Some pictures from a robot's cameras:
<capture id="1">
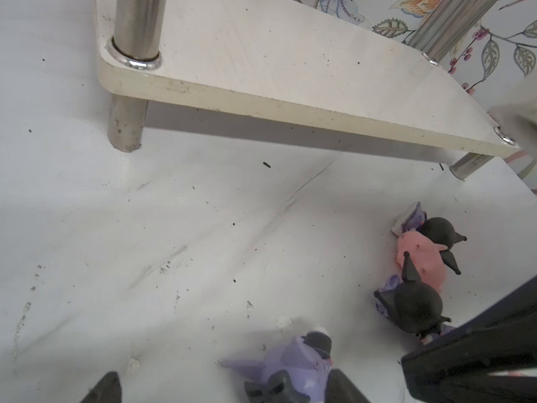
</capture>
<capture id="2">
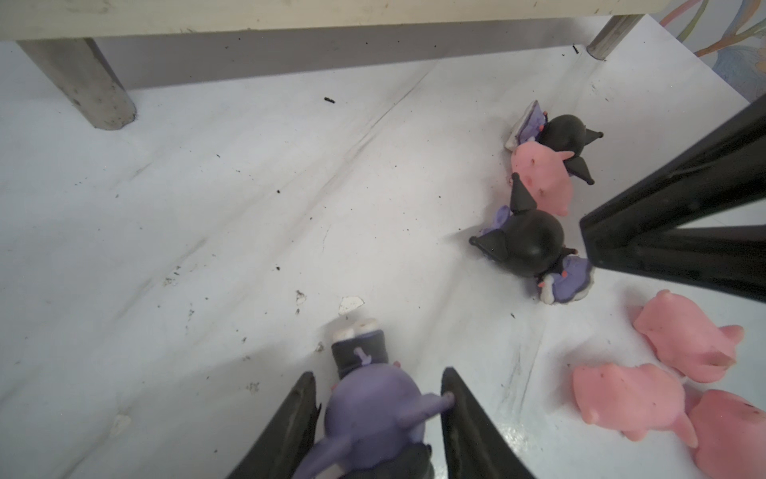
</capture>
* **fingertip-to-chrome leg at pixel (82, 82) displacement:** 5.4in left / 3.5in up / 3.2in forward
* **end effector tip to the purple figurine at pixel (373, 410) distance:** 0.3in
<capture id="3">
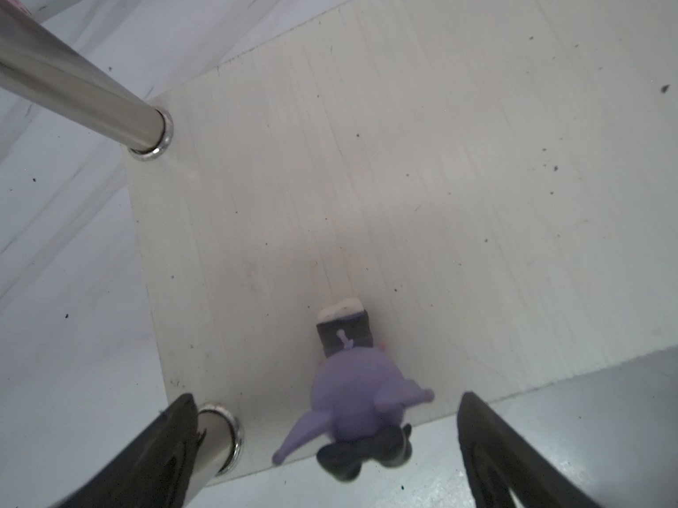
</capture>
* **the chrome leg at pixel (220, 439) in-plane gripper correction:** 1.9in left / 1.8in down
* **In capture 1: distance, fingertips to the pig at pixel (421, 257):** 8.7in
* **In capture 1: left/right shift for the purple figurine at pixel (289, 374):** 1.2in right
